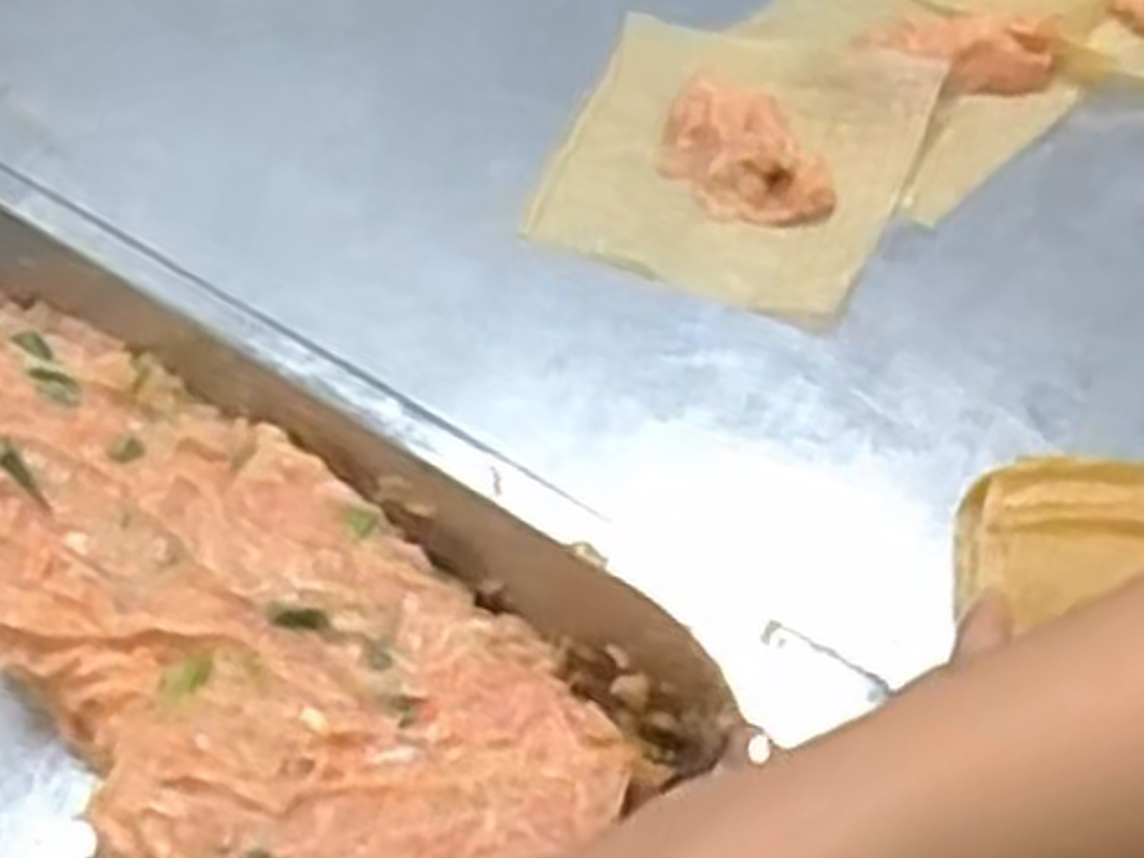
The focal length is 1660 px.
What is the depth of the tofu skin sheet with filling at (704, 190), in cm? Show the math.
Opposite edges: (585, 102), (898, 207)
True span ≈ 11.2 cm
Span in pixels = √((898 - 585)² + (207 - 102)²) = 330 px
Depth = focal length · true span / span in pixels = 1660 · 11.2 / 330 = 56.3 cm
